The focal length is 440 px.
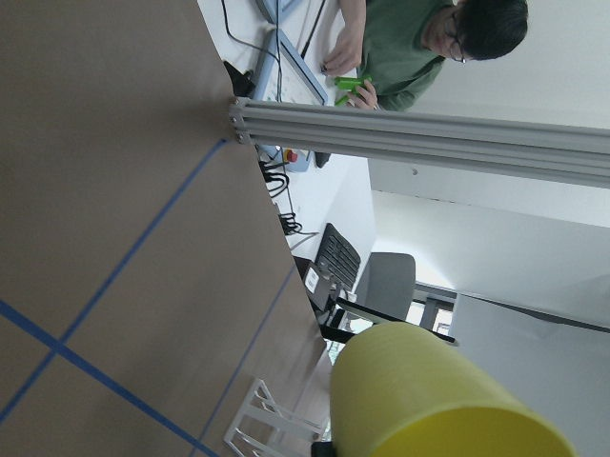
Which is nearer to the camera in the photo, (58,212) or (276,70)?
(58,212)

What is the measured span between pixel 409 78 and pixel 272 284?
94.0 centimetres

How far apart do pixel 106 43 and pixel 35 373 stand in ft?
1.073

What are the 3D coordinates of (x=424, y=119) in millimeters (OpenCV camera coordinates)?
(147, -138, 548)

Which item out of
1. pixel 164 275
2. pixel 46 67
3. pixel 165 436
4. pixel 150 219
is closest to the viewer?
pixel 46 67

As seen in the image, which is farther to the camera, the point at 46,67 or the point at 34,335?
the point at 34,335

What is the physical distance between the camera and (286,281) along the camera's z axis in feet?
2.718

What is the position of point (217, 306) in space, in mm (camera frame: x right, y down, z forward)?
(-129, 111, 652)

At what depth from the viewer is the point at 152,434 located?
57.0 cm

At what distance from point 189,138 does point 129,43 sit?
0.129 metres

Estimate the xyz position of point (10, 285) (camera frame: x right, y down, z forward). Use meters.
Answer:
(-0.259, 0.047, 0.387)

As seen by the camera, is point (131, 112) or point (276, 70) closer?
point (131, 112)

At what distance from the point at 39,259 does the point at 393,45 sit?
119.1 centimetres

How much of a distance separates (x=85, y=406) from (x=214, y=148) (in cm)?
34.4

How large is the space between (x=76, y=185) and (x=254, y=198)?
0.302m

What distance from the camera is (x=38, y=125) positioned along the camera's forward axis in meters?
0.390

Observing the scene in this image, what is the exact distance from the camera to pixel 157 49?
1.608 feet

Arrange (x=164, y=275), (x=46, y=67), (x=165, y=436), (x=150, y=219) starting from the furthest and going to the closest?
(x=165, y=436), (x=164, y=275), (x=150, y=219), (x=46, y=67)

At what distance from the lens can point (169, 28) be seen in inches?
19.69

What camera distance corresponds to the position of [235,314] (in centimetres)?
69.8

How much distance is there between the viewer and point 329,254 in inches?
47.67

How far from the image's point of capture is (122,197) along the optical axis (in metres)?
0.478

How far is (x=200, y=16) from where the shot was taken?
0.538 m
